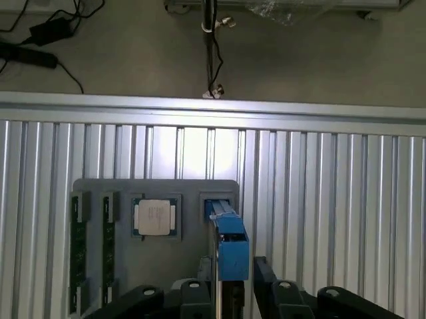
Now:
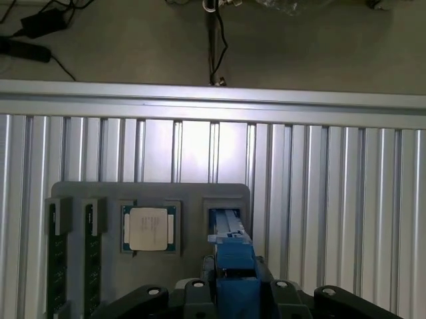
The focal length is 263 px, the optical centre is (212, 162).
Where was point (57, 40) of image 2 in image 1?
[64, 47]
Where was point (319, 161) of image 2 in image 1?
[298, 161]
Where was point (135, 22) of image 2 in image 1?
[138, 30]
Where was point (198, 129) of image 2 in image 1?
[198, 135]
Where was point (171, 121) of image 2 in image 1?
[174, 128]
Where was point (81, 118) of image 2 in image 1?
[99, 125]
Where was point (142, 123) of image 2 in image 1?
[150, 129]
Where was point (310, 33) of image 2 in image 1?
[304, 41]
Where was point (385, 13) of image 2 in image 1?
[375, 22]
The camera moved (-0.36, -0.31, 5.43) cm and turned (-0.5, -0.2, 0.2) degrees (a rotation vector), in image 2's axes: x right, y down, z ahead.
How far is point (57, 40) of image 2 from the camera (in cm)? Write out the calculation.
Match in image 1: (64, 47)
Lens distortion: small
Corrected for the turn = (64, 47) rotated by (0.5, 0.2, -0.2) degrees = (64, 45)
Parallax in x = 64 - 57 = 7 px, too small to triangulate
Depth by eye: about 110.2 cm
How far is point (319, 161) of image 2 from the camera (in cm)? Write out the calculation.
Match in image 1: (298, 161)
Lens distortion: small
Corrected for the turn = (298, 161) rotated by (0.5, 0.2, -0.2) degrees = (299, 158)
Parallax in x = 299 - 319 = -20 px
Pixels from centre = 299 - 212 = 87 px
Depth = (focal length * move right - pixels from centre * move ahead) / parallax = (263 * (-0.36) - 87 * 5.43) / (-20) = (-94.68 - 472.41) / (-20) = -567.09 / (-20) = 28.4 cm
